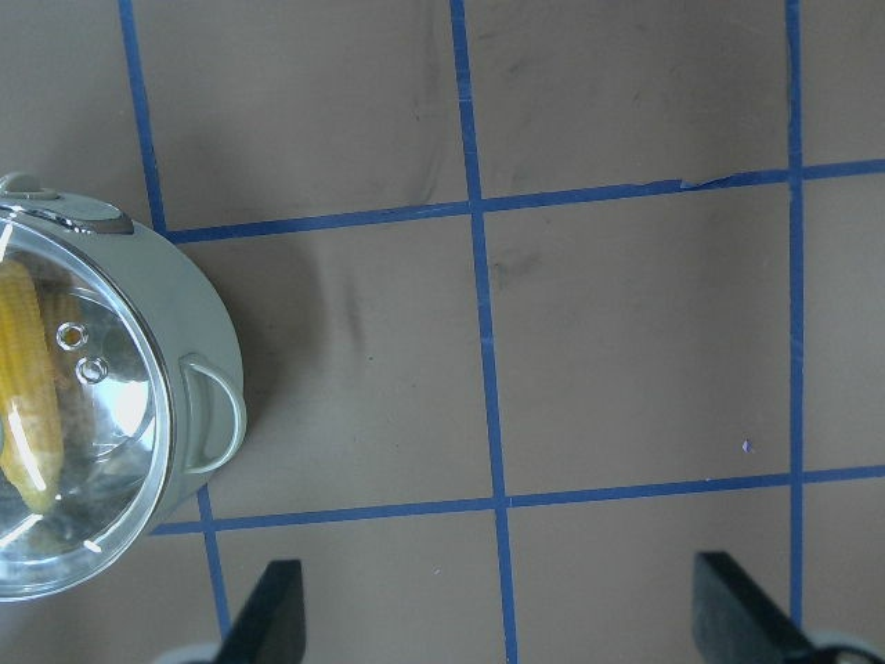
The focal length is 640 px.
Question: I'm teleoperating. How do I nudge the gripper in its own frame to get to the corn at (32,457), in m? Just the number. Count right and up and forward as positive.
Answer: [-0.297, -0.053, 0.275]

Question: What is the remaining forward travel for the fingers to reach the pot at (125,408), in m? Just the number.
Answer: 0.310

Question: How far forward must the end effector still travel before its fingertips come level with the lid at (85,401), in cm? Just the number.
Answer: 30.2

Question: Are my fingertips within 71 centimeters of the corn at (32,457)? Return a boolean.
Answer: True

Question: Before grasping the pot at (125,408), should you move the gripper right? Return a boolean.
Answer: False

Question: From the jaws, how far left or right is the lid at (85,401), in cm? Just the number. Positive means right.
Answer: -27.4

